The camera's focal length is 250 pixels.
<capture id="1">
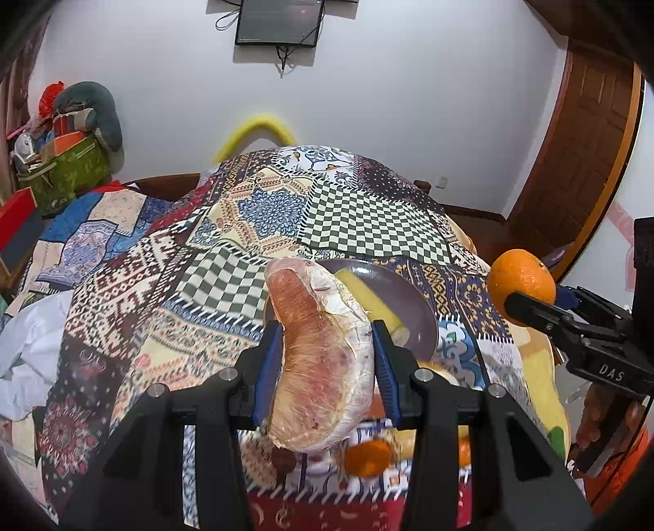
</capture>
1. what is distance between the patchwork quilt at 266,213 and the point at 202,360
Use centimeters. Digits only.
27.2
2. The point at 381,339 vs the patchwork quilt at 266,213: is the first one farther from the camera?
no
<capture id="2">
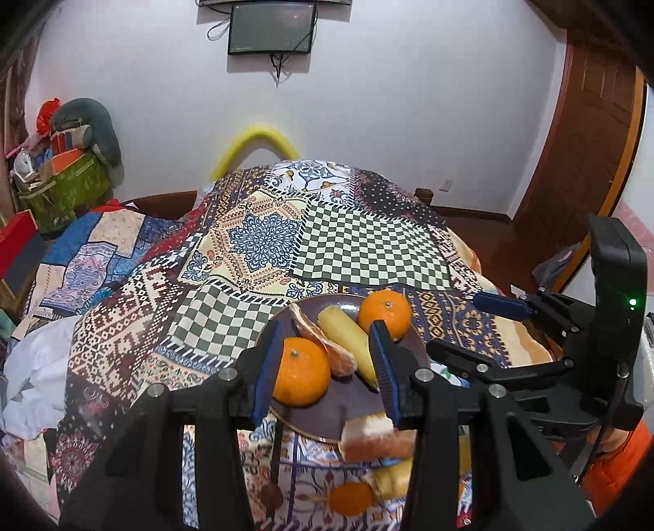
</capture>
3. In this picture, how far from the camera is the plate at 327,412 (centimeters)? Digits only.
21.1
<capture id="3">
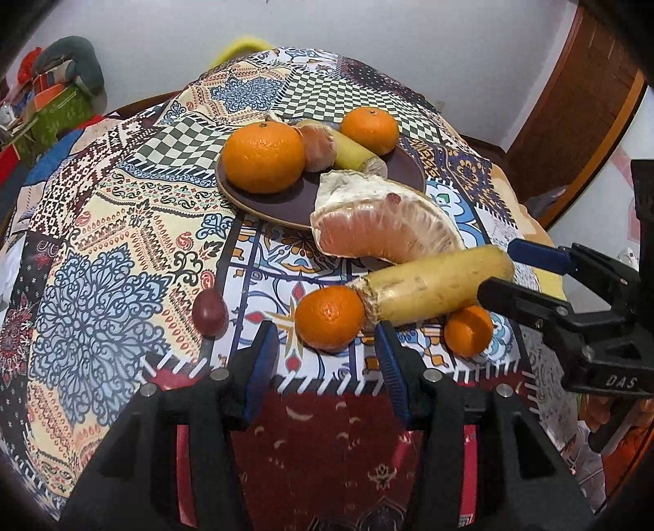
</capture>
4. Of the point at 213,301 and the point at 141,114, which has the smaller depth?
point at 213,301
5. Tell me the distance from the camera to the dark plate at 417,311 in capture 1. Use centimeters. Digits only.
28.4
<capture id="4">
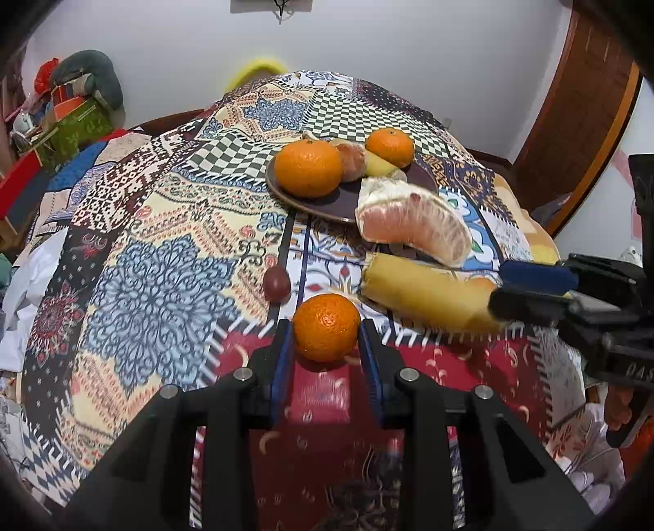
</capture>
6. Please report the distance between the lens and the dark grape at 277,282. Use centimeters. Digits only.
16.4
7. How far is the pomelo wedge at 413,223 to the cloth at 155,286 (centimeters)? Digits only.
20.1
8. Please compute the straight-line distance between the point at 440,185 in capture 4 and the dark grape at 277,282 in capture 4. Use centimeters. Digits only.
24.6
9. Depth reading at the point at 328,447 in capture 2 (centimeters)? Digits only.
18.9
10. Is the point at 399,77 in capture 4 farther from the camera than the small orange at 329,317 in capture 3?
yes
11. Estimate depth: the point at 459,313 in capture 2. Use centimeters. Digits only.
32.3
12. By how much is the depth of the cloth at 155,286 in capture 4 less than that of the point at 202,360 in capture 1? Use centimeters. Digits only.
5.1
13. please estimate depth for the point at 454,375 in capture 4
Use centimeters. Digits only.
13.8
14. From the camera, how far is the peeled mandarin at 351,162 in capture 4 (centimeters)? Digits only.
23.4
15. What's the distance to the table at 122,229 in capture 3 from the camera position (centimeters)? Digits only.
14.7
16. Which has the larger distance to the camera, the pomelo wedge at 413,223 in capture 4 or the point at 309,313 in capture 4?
pomelo wedge at 413,223 in capture 4
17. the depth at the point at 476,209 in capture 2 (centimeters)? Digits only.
179.2
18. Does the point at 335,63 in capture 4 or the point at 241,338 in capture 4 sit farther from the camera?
point at 335,63 in capture 4
